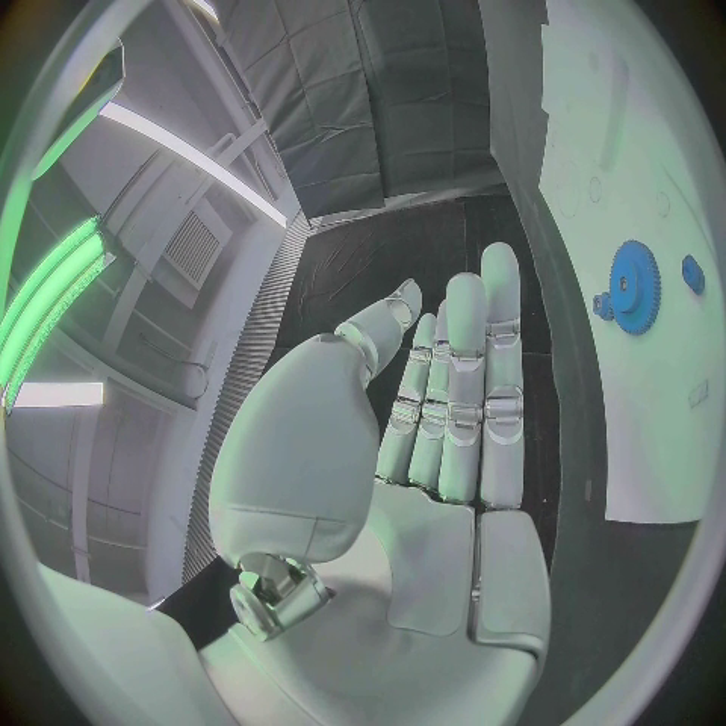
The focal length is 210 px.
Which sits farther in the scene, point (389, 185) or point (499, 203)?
point (389, 185)

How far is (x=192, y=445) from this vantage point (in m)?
1.085

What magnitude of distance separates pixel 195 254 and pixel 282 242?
32.23 inches

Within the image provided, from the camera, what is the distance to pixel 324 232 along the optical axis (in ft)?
4.697

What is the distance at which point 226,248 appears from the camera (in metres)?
1.690

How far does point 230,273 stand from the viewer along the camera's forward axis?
168.4 centimetres

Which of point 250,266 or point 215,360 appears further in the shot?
point 250,266

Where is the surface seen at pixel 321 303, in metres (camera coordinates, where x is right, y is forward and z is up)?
(-0.248, 1.111, 0.275)

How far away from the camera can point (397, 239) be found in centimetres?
105.4

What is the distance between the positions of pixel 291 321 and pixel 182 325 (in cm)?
119.6

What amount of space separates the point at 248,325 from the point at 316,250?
66.3 cm

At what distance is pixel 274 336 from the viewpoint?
3.874ft

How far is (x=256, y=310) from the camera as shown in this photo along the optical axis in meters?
1.396

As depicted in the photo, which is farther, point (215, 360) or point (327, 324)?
point (215, 360)

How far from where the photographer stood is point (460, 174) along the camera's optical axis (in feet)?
3.003

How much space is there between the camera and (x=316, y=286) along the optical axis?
118.7 centimetres

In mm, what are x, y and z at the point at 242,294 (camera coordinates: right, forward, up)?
(-1046, 1526, 482)

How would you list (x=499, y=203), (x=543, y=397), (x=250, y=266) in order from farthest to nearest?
(x=250, y=266), (x=499, y=203), (x=543, y=397)

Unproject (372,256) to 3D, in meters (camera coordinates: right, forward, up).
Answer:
(0.038, 1.081, 0.482)

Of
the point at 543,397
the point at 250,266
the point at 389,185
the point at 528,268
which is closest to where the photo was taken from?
the point at 543,397

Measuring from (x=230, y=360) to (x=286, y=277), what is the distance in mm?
629

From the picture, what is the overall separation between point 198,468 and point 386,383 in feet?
4.169

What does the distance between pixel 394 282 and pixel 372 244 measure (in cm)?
32.3
